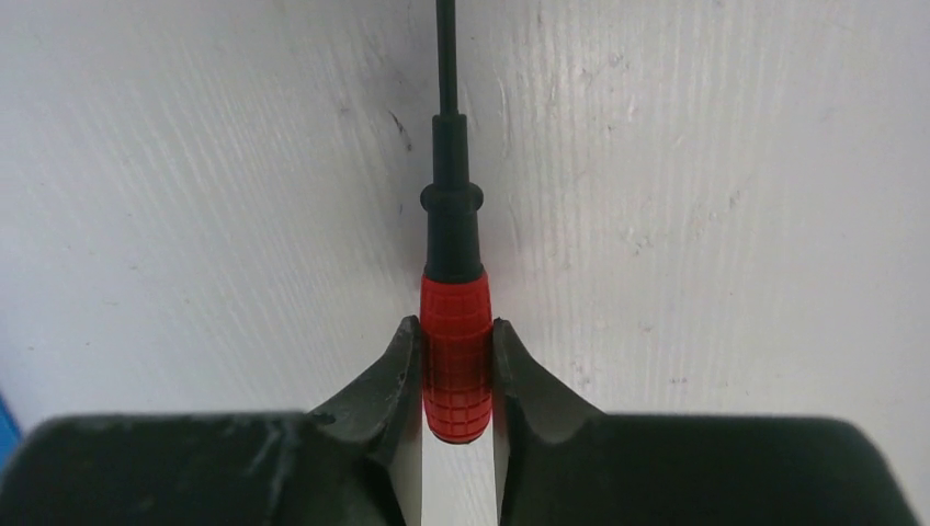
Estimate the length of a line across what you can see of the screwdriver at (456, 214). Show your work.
Actual size: about 10.5 cm
Opposite edges: (456, 71), (456, 443)
Size in the image = 443 - 71 = 372 px
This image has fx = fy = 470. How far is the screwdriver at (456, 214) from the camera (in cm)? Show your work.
Depth = focal length * actual size / size in the image = 470 * 10.5 / 372 = 13.3 cm
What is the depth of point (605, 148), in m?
0.14
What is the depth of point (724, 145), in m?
0.14
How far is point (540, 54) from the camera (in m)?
0.13
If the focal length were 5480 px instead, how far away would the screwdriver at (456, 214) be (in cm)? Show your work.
Depth = focal length * actual size / size in the image = 5480 * 10.5 / 372 = 154.7 cm
